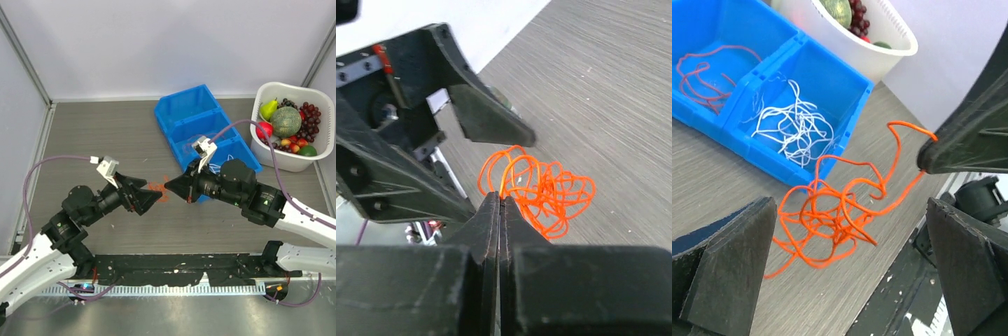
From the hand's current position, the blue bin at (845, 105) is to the left.
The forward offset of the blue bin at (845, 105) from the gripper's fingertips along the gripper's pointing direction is 368 millimeters.
